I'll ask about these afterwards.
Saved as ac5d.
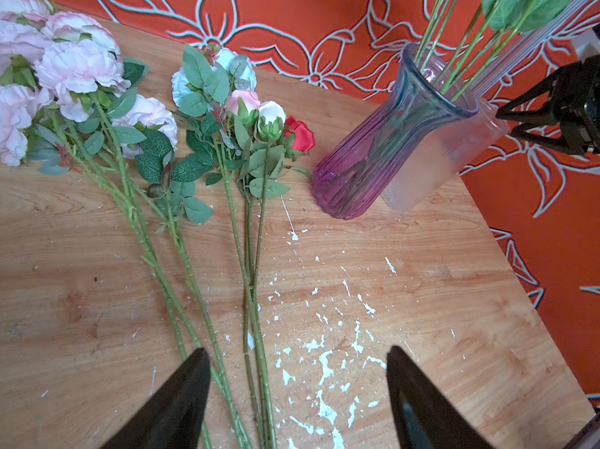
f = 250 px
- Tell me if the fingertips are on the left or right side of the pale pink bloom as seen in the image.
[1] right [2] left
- 1
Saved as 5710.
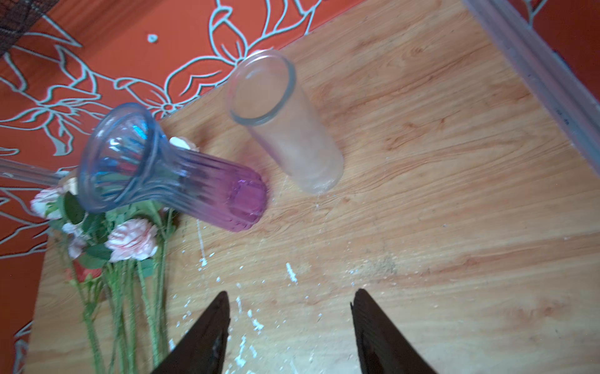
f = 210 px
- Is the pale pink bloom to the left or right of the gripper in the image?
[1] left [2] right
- 1
